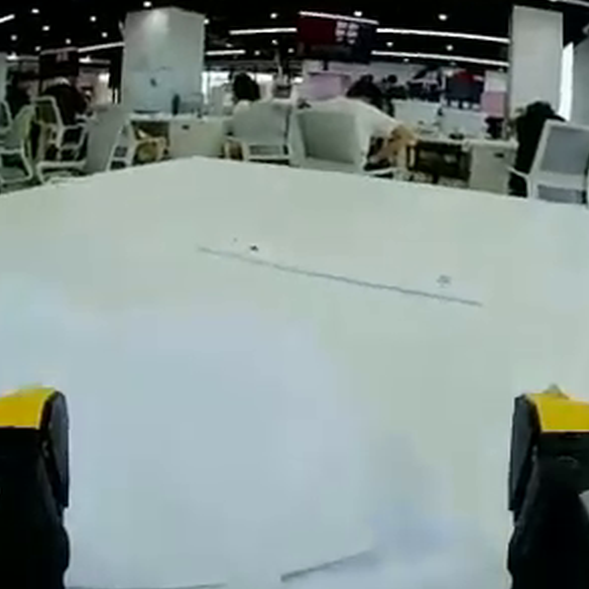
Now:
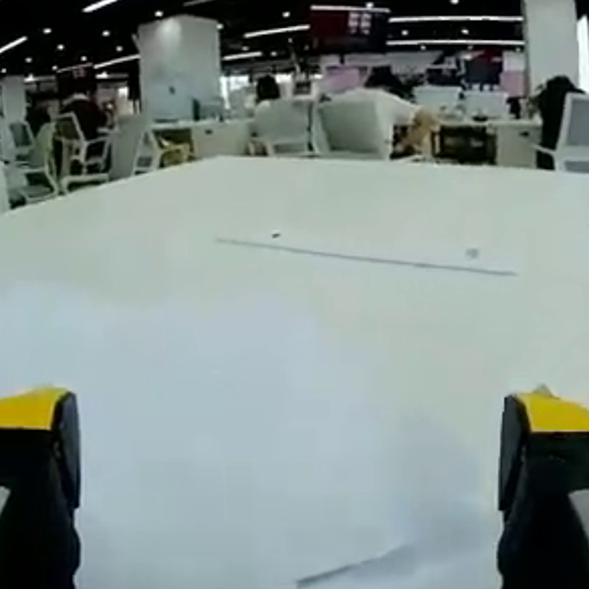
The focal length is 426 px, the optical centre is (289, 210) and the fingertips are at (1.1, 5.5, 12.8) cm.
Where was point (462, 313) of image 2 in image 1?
[432, 337]
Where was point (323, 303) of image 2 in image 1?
[300, 318]
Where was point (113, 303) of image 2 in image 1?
[97, 304]
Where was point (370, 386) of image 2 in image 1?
[345, 401]
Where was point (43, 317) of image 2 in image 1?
[27, 314]
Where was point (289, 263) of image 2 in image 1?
[268, 275]
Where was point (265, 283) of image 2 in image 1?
[244, 294]
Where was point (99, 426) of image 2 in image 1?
[86, 426]
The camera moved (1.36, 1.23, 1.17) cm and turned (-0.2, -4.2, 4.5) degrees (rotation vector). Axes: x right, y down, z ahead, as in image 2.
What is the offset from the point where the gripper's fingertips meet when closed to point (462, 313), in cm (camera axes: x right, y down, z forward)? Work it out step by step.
Same point in image 1: (432, 337)
Lens distortion: too large to triangulate
Depth ≈ 26.2 cm
Right of the camera ≈ 11.6 cm
Down from the camera ≈ 6.9 cm
Offset = (right, down, depth) − fingertips = (11.6, 6.9, 26.2) − (1.1, 5.5, 12.8) = (10.5, 1.4, 13.4) cm
Would the fingertips close on that exact spot? no
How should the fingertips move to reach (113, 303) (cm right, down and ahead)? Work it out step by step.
Same point in image 1: (97, 304)
Lens distortion: too large to triangulate
Depth ≈ 30.0 cm
Right of the camera ≈ -13.4 cm
Down from the camera ≈ 7.1 cm
Offset = (right, down, depth) − fingertips = (-13.4, 7.1, 30.0) − (1.1, 5.5, 12.8) = (-14.5, 1.6, 17.2) cm
Would the fingertips close on that exact spot? no
